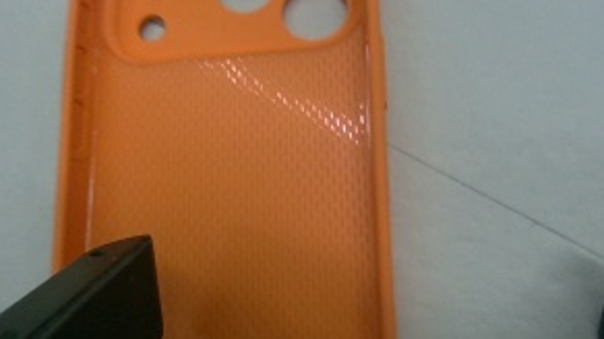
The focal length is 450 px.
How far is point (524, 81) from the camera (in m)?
0.108
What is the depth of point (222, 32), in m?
0.118
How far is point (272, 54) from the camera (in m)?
0.115
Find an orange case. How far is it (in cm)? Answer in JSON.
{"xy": [222, 151], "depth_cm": 11.2}
